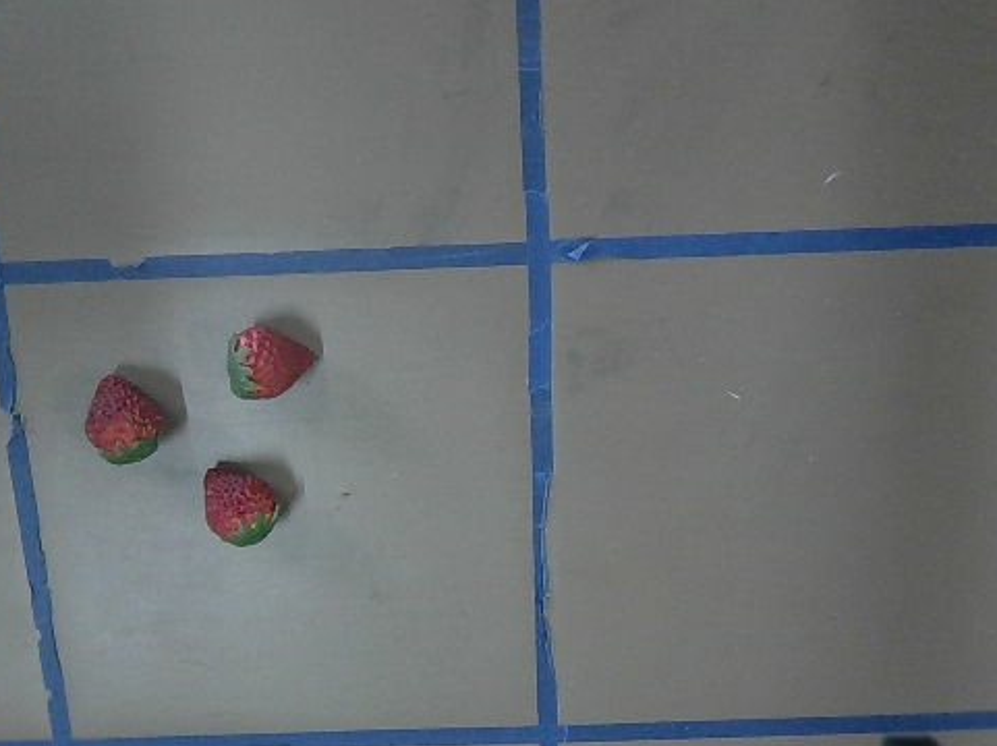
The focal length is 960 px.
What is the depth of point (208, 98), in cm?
40.7
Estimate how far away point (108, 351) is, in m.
0.434
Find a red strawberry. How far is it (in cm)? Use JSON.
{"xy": [125, 423], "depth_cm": 41.2}
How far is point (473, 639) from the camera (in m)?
0.466
